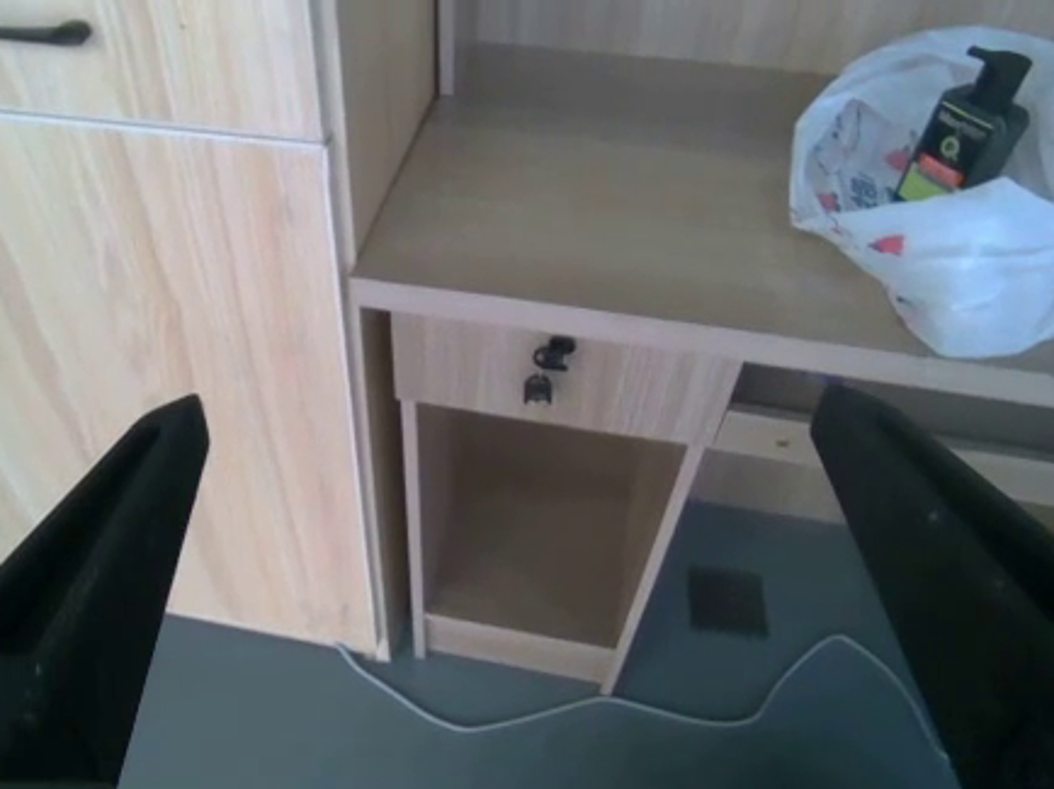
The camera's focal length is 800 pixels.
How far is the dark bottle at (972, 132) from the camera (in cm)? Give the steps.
True size ≈ 6.8 cm
Edge pixels: (932, 112), (1010, 151)
Size in the image = sqrt((1010 - 932)^2 + (151 - 112)^2) = 87 px
Distance = focal length * true size / size in the image = 800 * 6.8 / 87 = 62.5 cm
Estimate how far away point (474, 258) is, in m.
0.660
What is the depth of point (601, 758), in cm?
106.3
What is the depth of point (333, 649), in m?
1.153
